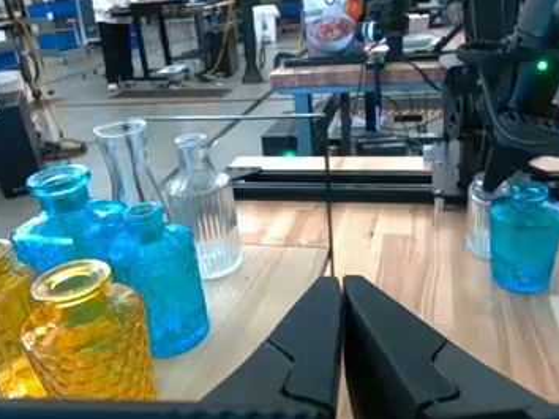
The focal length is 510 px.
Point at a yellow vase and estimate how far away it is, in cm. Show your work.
Pixel: (86, 343)
Edges: (24, 329), (147, 329)
Span in the image = 147 - 24 = 123 px
Actual span ≈ 7.1 cm
Distance from the camera = focal length * actual span / span in the image = 510 * 7.1 / 123 = 29.4 cm
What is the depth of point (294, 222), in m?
0.669
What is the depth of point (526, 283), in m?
0.484
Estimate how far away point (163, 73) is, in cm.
513.8
